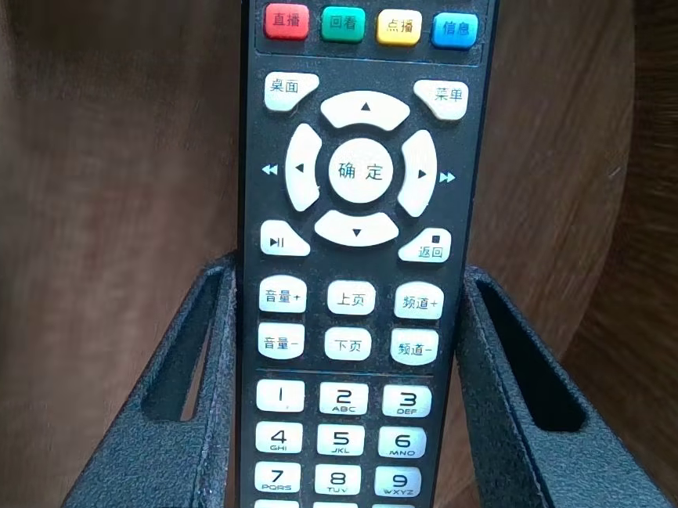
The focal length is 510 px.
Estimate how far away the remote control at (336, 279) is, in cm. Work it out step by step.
Real size ≈ 4.8 cm
Edges: (238, 278), (460, 281)
Size in the image = √((460 − 238)² + (281 − 278)²) = 222 px
Depth = focal length × real size ÷ size in the image = 510 × 4.8 ÷ 222 = 11.0 cm
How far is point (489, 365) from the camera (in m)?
0.09
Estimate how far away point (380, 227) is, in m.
0.11
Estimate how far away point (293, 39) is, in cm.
9.9
